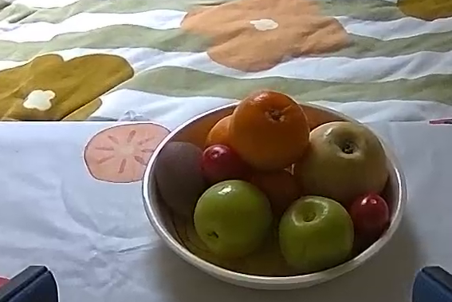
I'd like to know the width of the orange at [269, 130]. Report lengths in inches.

2.4

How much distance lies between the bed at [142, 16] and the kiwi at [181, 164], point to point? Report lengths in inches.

27.6

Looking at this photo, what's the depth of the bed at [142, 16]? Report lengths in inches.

43.1

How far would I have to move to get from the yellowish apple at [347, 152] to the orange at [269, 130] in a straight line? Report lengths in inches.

2.5

